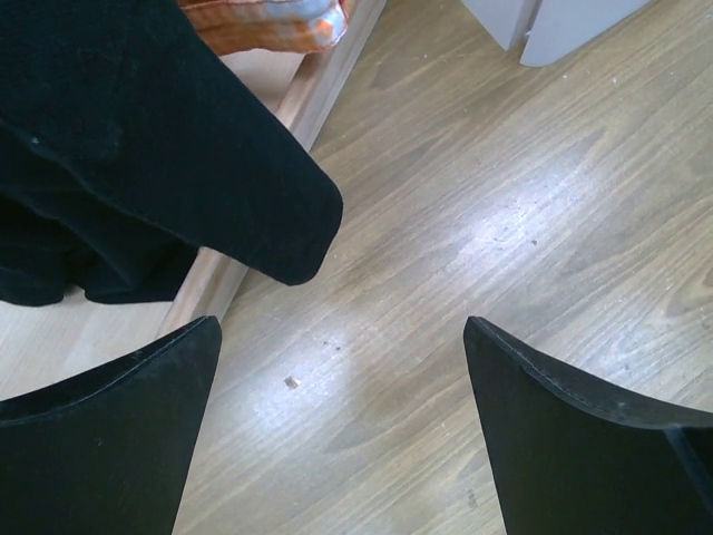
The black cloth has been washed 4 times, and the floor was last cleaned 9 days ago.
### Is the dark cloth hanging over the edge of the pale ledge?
Yes, part of the dark cloth hangs over the edge.

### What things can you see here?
Dark cloth, patterned orange fabric, a wooden ledge, floor, gripper fingers

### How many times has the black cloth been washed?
The black cloth has been washed 4 times.

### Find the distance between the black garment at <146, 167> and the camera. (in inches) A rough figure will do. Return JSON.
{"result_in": 5}

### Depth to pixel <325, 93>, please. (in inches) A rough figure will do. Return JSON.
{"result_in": 13}

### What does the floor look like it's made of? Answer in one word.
Wood

